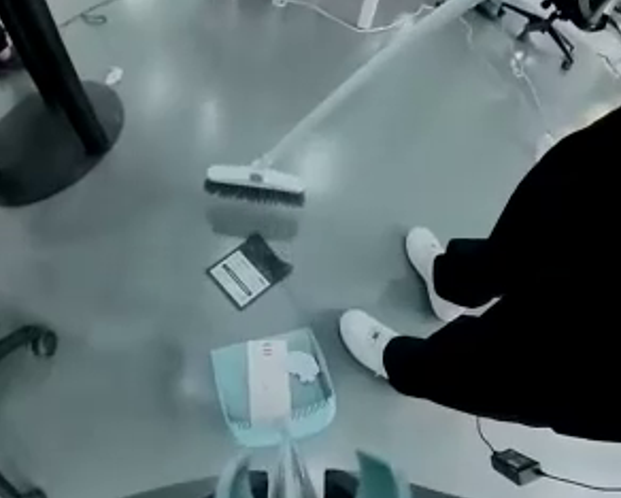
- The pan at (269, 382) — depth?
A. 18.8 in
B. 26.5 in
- B. 26.5 in
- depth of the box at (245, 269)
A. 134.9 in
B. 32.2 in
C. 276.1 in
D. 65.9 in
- B. 32.2 in
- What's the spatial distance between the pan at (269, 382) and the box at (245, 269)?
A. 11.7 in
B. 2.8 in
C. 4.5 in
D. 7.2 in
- A. 11.7 in
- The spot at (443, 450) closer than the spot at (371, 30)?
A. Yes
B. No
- A. Yes
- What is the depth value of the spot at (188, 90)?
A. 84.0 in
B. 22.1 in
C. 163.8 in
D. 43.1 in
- D. 43.1 in
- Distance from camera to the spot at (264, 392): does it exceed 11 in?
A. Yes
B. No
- A. Yes
